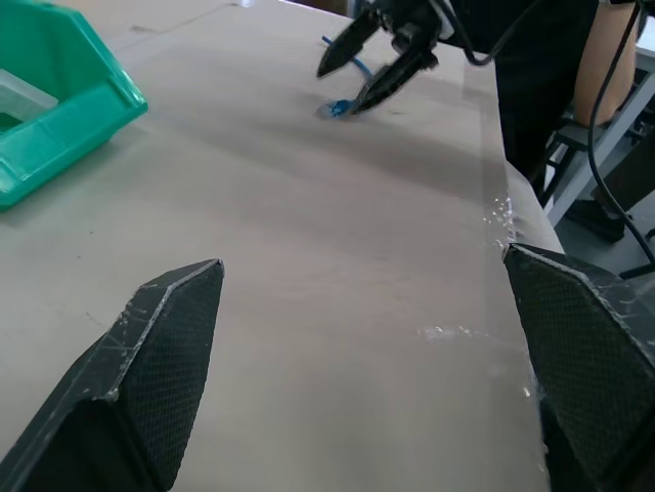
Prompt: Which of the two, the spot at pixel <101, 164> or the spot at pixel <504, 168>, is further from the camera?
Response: the spot at pixel <504, 168>

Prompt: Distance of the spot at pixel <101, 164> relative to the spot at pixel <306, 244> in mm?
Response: 141 millimeters

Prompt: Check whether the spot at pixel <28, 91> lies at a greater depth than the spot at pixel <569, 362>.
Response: yes

